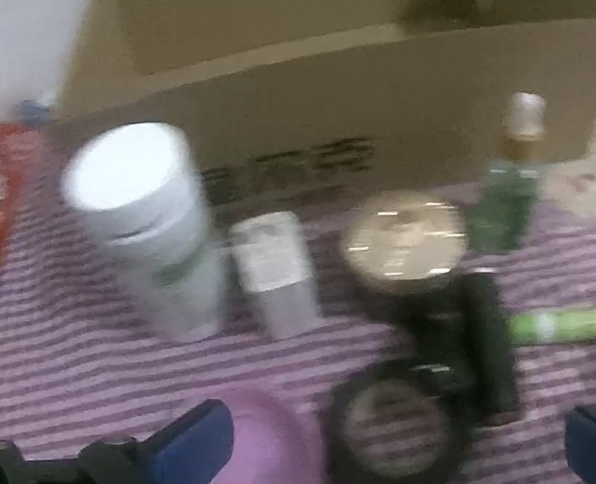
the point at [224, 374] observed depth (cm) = 26.1
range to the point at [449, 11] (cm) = 43.5
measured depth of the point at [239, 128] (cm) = 25.5
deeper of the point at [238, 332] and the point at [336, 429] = point at [238, 332]
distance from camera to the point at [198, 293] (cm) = 24.8
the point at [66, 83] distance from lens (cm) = 24.9
